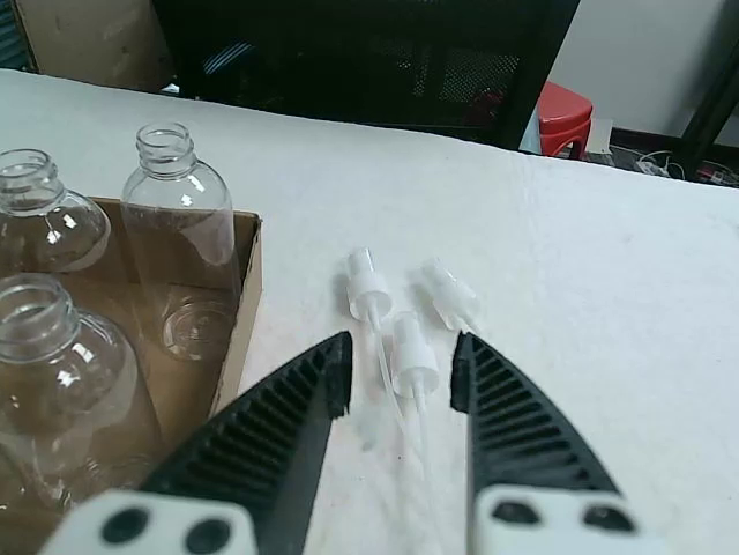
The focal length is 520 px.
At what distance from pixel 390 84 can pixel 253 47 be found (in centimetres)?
17.6

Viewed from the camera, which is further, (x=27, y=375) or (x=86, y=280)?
(x=86, y=280)

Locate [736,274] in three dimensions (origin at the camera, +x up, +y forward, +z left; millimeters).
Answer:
(-2, 390, -278)

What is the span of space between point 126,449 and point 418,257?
0.217m

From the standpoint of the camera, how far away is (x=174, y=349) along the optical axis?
0.276 m

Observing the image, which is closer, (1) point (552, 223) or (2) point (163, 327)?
(2) point (163, 327)

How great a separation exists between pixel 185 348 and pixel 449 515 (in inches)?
6.03

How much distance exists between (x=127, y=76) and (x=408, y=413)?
1.243 meters

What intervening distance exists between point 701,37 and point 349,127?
1695mm

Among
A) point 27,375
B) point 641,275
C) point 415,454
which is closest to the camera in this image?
point 27,375

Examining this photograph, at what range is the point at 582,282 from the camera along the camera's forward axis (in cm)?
36.3

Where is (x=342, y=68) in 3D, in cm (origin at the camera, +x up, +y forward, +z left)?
(24.9, 64.7, 2.5)

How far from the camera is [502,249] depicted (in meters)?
0.382

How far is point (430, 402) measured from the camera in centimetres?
27.4

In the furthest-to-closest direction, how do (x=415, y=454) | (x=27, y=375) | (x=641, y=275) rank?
(x=641, y=275), (x=415, y=454), (x=27, y=375)

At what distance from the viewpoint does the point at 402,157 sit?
466 mm

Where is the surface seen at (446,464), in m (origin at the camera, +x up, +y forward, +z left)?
(-0.092, 0.250, -0.040)

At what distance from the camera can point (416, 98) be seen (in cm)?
65.4

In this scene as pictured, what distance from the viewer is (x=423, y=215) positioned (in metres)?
0.403

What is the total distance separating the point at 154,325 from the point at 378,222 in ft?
0.567

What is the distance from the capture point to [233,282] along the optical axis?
9.87 inches

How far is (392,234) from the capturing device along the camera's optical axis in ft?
1.248

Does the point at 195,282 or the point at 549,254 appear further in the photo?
the point at 549,254
